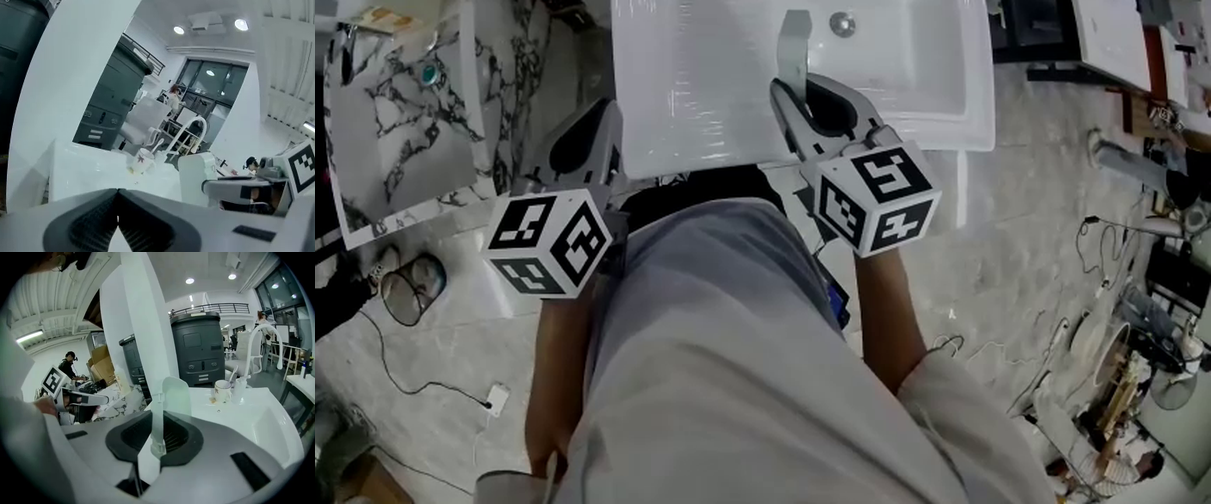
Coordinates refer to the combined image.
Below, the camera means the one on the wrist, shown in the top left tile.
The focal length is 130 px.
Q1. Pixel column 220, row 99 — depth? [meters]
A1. I'd estimate 5.617 m.

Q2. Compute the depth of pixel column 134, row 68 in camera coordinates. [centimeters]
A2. Its depth is about 80.8 cm.

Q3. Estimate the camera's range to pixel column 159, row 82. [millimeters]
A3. I'd estimate 7163 mm.

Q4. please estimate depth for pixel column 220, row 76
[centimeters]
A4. 582.2 cm.

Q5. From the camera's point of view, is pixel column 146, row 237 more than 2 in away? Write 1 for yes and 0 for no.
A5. 1

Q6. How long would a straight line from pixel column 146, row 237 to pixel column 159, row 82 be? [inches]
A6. It's about 295.4 in.

